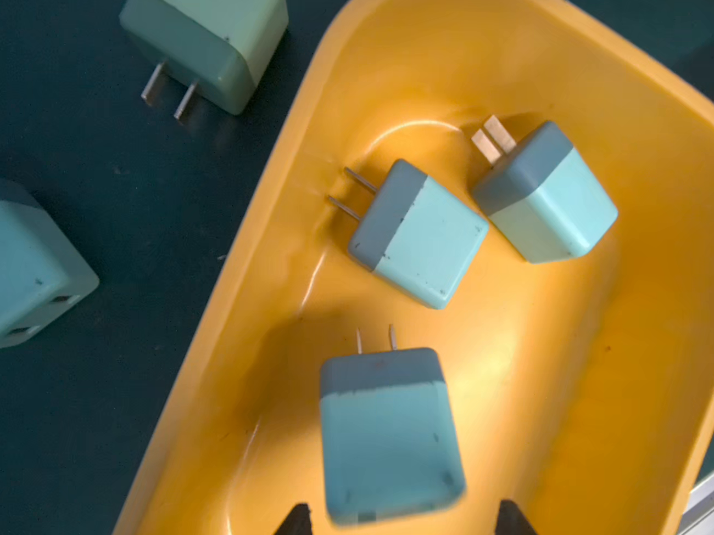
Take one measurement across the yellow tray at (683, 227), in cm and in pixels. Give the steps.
Real span ≈ 15.7 cm
Opposite edges: (228, 254), (705, 451)
Span in the image = √((705 − 228)² + (451 − 254)²) = 516 px
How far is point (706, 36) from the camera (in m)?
0.19
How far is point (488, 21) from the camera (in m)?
0.11
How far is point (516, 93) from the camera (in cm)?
13.8
